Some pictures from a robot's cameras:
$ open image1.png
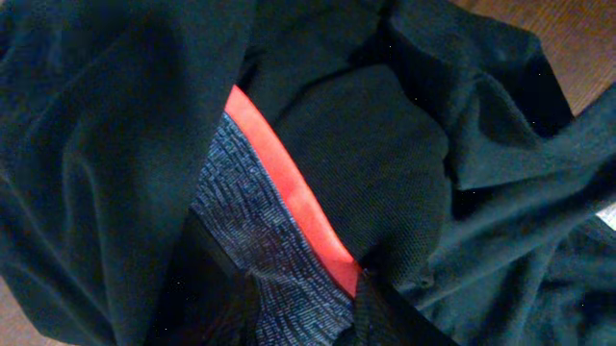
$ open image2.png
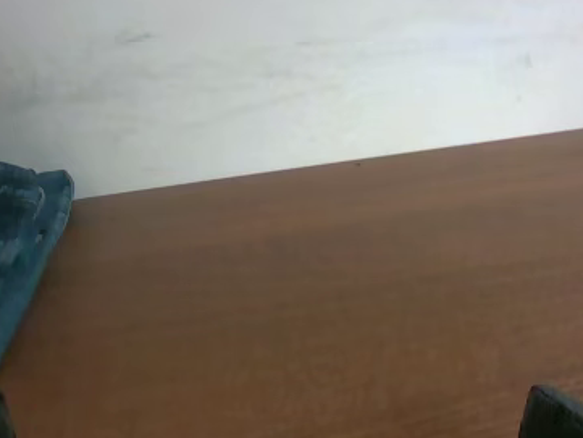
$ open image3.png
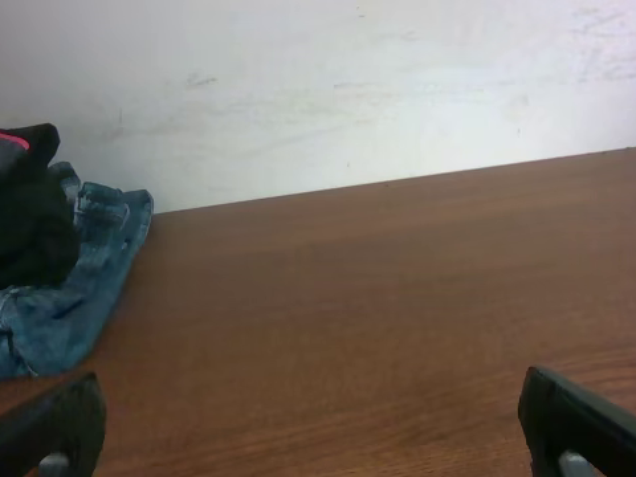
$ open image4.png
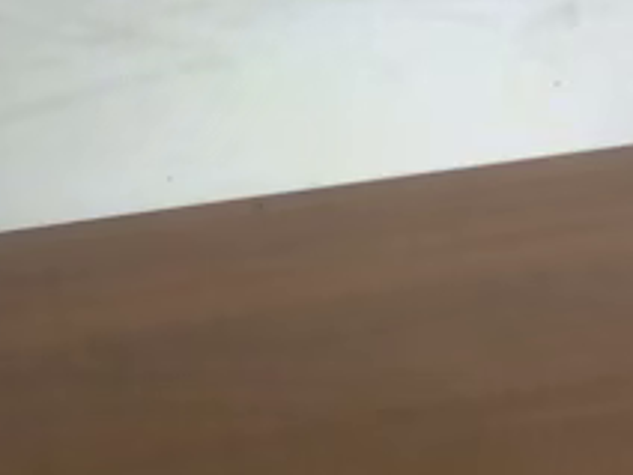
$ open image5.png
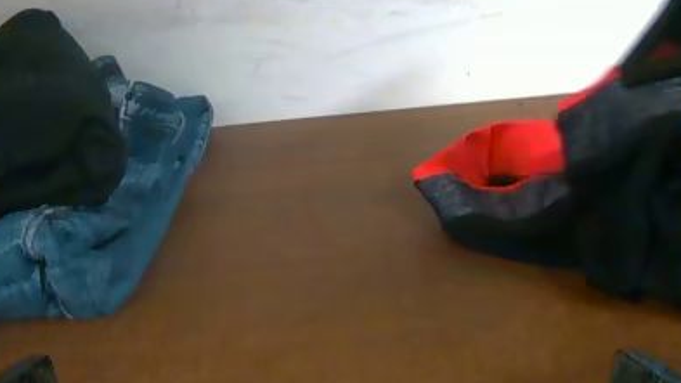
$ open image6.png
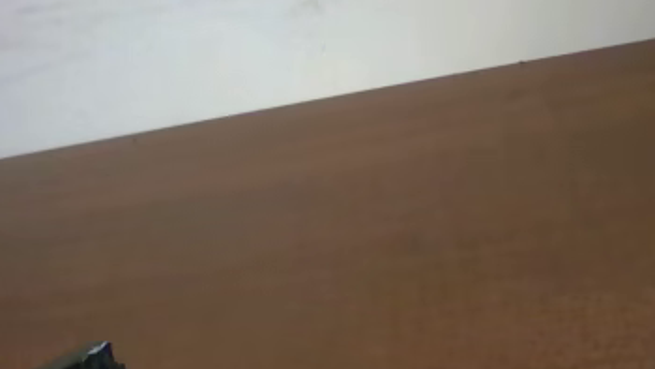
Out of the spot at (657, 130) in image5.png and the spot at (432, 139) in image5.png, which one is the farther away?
Measured from the camera, the farther of the spot at (657, 130) in image5.png and the spot at (432, 139) in image5.png is the spot at (432, 139) in image5.png.
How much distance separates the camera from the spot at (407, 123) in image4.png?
The estimated depth of the spot at (407, 123) in image4.png from the camera is 68.4 cm.
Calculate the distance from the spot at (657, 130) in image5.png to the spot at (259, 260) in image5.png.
A straight line from the spot at (657, 130) in image5.png to the spot at (259, 260) in image5.png would be 26.5 cm long.
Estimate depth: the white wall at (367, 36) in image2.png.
Along the camera's viewing axis, the white wall at (367, 36) in image2.png is 59.3 cm out.
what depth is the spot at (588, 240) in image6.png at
The z-distance from the camera to the spot at (588, 240) in image6.png is 35.6 cm.
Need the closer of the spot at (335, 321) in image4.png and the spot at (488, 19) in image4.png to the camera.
For the spot at (335, 321) in image4.png versus the spot at (488, 19) in image4.png, closer to the camera is the spot at (335, 321) in image4.png.
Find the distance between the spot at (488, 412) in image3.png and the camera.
The spot at (488, 412) in image3.png sits 29.1 cm from the camera.
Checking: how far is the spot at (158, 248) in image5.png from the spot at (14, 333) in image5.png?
The 3D distance between the spot at (158, 248) in image5.png and the spot at (14, 333) in image5.png comes to 11.0 cm.
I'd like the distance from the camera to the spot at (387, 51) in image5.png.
From where the picture was taken, the spot at (387, 51) in image5.png is about 59.2 cm away.
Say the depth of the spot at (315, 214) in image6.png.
The distance between the camera and the spot at (315, 214) in image6.png comes out to 45.9 cm.
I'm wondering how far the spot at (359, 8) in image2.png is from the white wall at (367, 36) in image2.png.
The white wall at (367, 36) in image2.png and the spot at (359, 8) in image2.png sit about 3.1 cm from each other.
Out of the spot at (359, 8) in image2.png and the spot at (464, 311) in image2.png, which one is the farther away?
Seen from the camera, of the spot at (359, 8) in image2.png and the spot at (464, 311) in image2.png the further one is the spot at (359, 8) in image2.png.
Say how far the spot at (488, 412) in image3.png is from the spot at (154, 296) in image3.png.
The spot at (488, 412) in image3.png and the spot at (154, 296) in image3.png are 33.2 cm apart.
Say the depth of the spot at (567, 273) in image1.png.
The camera is separated from the spot at (567, 273) in image1.png by 16.2 cm.
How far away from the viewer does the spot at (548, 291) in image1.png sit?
From the look of it, the spot at (548, 291) in image1.png is 16.2 cm from the camera.
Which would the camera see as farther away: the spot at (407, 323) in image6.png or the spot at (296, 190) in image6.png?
Looking at the spot at (407, 323) in image6.png and the spot at (296, 190) in image6.png, the one further back is the spot at (296, 190) in image6.png.
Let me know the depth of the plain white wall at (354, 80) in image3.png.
The plain white wall at (354, 80) in image3.png appears at a camera distance of 57.8 cm.
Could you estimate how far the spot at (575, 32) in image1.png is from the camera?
The depth of the spot at (575, 32) in image1.png is 17.9 cm.
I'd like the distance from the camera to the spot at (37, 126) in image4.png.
The camera sees the spot at (37, 126) in image4.png at a depth of 59.5 cm.
